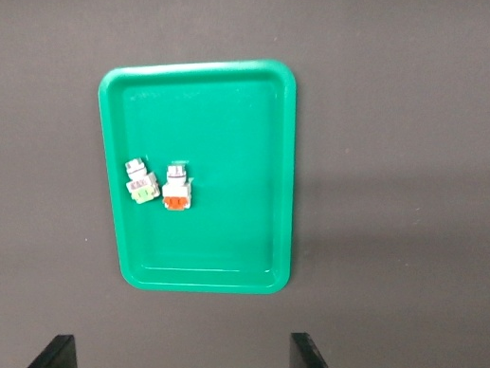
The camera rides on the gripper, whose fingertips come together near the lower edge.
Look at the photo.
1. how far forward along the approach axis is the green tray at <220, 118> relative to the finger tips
Approx. 14.4 inches.
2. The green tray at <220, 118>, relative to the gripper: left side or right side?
Right, no doubt.
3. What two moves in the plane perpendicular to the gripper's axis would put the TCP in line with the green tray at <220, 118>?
Shift 1.1 inches to the right and 6.8 inches up.
